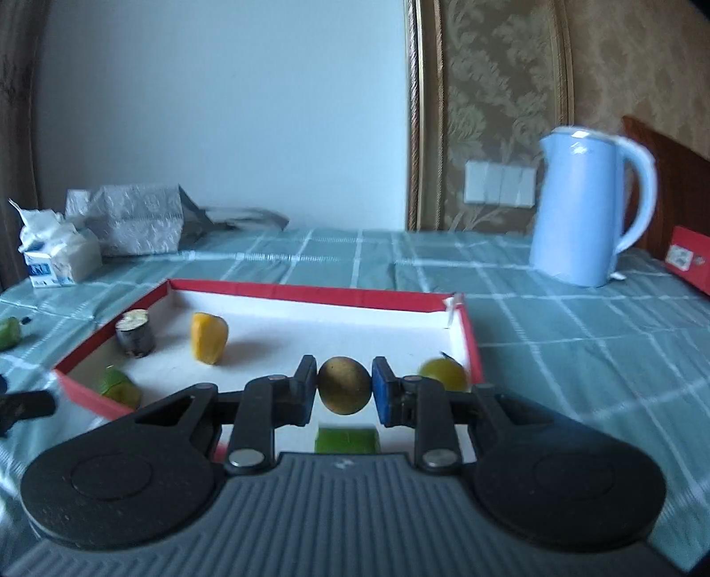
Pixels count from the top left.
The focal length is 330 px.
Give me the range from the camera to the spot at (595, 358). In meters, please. 0.247 meters
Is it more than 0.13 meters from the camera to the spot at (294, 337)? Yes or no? Yes
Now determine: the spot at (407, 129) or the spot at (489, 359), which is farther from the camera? The spot at (407, 129)
